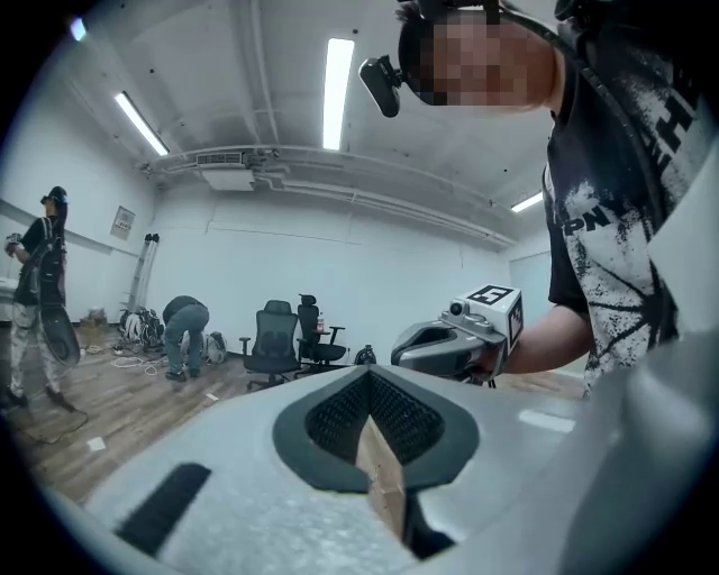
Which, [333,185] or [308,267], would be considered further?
[308,267]

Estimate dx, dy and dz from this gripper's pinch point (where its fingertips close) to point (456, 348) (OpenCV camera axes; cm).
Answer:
(9.3, 1.9, 5.8)

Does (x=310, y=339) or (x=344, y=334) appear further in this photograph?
(x=344, y=334)

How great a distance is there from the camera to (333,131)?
1.493m

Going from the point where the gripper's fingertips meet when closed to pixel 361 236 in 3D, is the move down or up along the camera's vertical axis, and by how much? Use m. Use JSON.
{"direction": "up", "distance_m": 0.929}

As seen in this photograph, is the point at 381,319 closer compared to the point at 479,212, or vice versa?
the point at 381,319

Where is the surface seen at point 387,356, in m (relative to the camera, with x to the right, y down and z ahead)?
(0.389, 1.299, 2.864)

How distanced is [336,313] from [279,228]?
1.840 metres

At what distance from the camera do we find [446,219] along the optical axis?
298.1cm

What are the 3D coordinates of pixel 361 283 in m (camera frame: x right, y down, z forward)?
(-0.068, 0.000, 2.955)

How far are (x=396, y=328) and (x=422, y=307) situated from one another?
675mm

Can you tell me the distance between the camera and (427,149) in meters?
2.443

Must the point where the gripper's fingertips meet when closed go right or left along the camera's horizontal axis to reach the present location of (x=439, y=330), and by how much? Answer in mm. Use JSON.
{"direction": "right", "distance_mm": 98}

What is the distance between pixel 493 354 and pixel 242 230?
3.602m

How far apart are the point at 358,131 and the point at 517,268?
4.392 meters

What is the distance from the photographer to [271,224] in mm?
2768

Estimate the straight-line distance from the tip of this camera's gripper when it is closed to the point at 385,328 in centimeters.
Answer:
294.0

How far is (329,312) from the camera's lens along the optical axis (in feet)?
9.111

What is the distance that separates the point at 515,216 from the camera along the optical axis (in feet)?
10.553

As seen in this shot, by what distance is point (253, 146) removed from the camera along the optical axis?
1.696 m

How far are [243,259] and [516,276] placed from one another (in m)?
5.749

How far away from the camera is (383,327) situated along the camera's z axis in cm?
292.6

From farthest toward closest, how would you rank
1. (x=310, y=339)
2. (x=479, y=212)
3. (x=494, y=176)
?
(x=479, y=212), (x=494, y=176), (x=310, y=339)

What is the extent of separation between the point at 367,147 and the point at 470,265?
323.8 centimetres

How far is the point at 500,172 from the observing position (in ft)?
8.186

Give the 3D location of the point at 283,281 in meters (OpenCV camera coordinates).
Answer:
(-1.365, -0.037, 2.690)

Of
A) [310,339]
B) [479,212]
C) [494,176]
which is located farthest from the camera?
[479,212]
